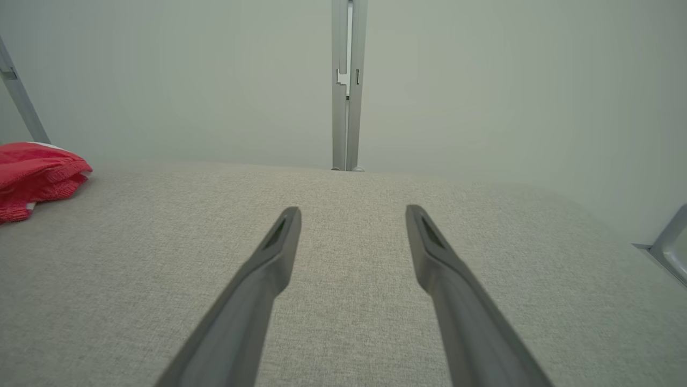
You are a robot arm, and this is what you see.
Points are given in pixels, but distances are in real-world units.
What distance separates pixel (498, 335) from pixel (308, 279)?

205 mm

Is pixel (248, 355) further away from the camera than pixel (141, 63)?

no

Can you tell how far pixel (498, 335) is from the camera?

59 mm

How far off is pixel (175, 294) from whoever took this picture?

228 mm

